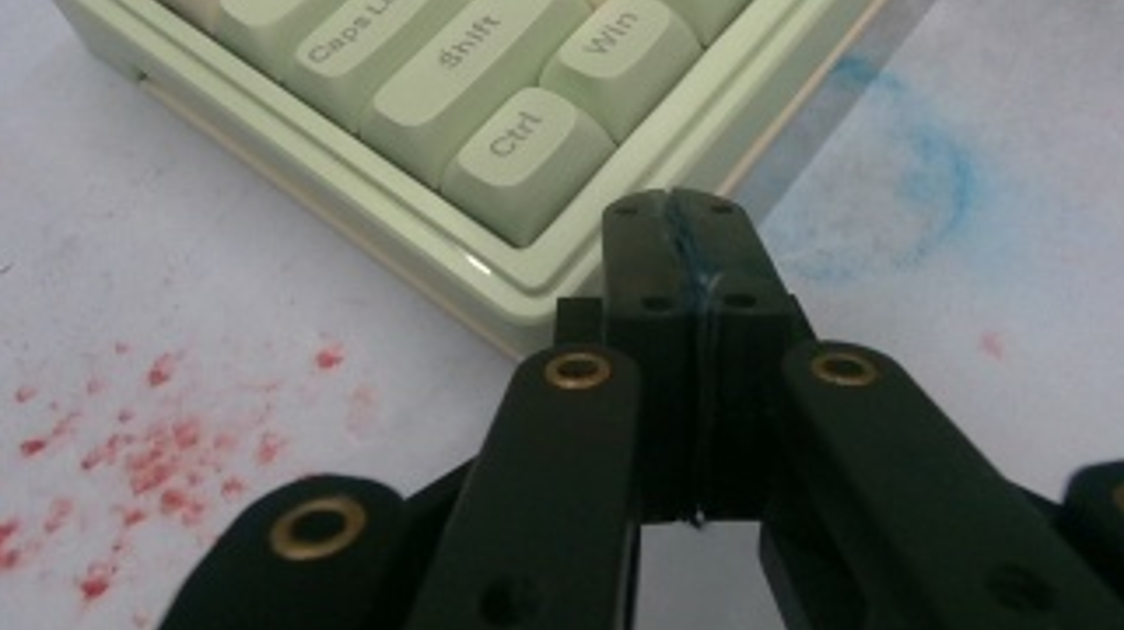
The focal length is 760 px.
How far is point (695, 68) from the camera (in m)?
0.124
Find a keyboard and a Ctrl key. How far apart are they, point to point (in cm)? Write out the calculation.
Keyboard: at (463, 78), depth ≈ 11.8 cm
Ctrl key: at (519, 148), depth ≈ 11.2 cm
Difference across the image ≈ 1.5 cm
Depth difference = 11.8 − 11.2 = 0.6 cm
Straight-line distance = √(difference across the image² + depth difference²) = √(1.5² + 0.6²) = 1.6 cm
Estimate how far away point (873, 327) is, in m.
0.124
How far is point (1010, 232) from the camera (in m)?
0.128
